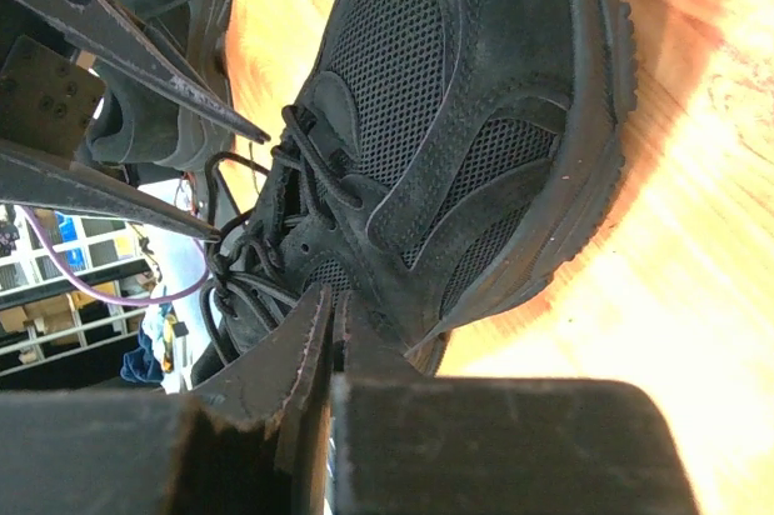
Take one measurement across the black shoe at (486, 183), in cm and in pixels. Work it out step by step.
True span ≈ 10.4 cm
Edges: (300, 95), (592, 233)
Apparent span = √((592 - 300)² + (233 - 95)²) = 323 px
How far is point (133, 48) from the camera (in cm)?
17.9
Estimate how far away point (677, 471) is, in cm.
3.1
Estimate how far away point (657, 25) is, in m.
0.144
